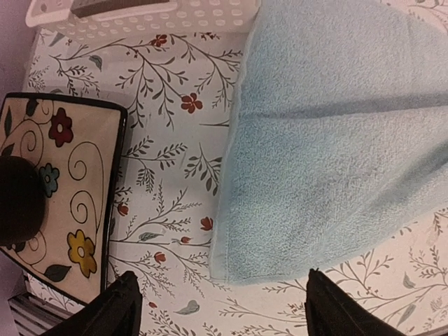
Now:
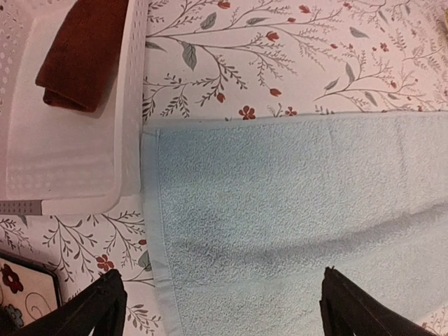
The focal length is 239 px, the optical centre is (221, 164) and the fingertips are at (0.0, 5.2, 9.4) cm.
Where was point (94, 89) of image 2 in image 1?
out of view
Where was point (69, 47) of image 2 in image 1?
out of view
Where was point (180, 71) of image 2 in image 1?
out of view
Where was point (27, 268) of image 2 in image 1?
[90, 106]
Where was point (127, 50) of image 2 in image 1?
out of view
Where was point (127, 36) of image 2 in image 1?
out of view
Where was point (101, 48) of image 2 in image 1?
out of view
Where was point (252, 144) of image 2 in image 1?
[338, 4]
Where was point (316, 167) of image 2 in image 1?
[393, 46]
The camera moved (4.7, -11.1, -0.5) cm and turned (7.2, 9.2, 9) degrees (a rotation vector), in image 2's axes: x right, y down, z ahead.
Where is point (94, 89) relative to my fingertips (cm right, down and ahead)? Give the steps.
Match in image 1: out of view, so can't triangulate
Estimated depth ≈ 19.7 cm
Right of the camera ≈ -12.1 cm
Down from the camera ≈ -7.1 cm
From the fingertips = (right, down, depth) − fingertips = (-12.1, -7.1, 19.7) − (0.0, 5.2, 9.4) = (-12.1, -12.3, 10.3) cm
Between the fingers? no
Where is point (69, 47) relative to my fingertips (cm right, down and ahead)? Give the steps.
Match in image 1: out of view, so can't triangulate
Estimated depth ≈ 17.4 cm
Right of the camera ≈ -14.3 cm
Down from the camera ≈ -11.0 cm
From the fingertips = (right, down, depth) − fingertips = (-14.3, -11.0, 17.4) − (0.0, 5.2, 9.4) = (-14.3, -16.2, 8.0) cm
Between the fingers? no
